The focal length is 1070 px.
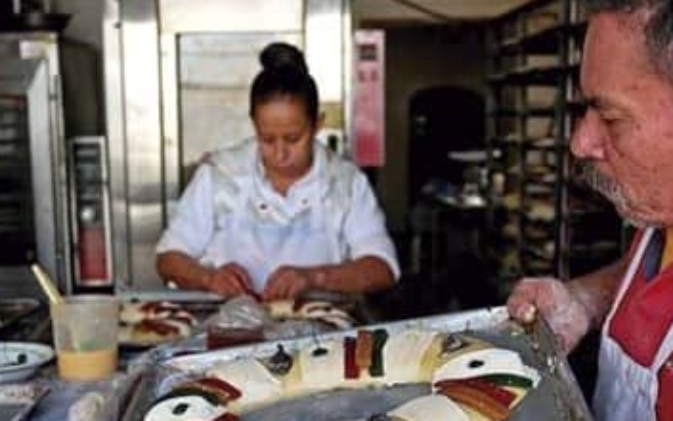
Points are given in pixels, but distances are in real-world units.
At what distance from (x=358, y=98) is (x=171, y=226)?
214cm

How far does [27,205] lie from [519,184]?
8.30ft

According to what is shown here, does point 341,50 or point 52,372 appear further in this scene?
point 341,50

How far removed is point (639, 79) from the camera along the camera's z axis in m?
1.34

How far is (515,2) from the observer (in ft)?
21.7

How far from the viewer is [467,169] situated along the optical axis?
8.13 meters

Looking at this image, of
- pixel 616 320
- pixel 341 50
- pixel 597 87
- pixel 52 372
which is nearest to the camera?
pixel 597 87

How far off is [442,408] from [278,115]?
5.88 feet

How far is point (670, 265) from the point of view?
5.14 ft

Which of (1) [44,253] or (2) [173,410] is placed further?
(1) [44,253]

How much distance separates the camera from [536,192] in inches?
212

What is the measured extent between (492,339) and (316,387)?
0.32m

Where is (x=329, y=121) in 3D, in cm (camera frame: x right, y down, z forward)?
(-3, -41, 503)

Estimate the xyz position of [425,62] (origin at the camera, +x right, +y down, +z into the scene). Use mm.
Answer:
(714, -1190, 8796)

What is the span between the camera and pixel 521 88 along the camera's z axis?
5840 mm

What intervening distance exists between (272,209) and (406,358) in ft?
5.58

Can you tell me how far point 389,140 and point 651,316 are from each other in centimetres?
734

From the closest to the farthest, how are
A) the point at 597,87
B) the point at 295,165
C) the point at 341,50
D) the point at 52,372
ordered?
1. the point at 597,87
2. the point at 52,372
3. the point at 295,165
4. the point at 341,50

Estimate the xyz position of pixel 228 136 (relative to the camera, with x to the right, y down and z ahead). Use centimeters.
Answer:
(-51, -35, 508)

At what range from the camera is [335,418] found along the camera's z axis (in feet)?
5.24

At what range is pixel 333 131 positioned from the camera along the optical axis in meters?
5.03

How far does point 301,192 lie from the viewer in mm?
3348

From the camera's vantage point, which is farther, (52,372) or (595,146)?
(52,372)
